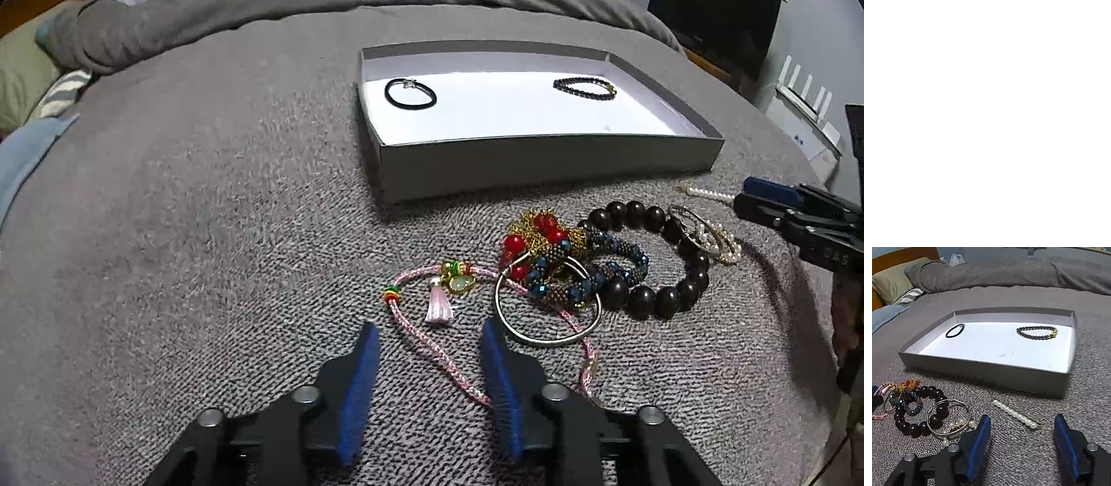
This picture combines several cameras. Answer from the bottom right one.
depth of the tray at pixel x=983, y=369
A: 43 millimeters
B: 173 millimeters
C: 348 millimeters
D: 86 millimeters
B
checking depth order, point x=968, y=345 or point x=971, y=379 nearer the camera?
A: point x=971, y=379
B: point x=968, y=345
A
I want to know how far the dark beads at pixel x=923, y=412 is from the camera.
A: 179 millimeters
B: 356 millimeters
A
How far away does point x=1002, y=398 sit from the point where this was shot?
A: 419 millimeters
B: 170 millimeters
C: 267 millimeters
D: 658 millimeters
B
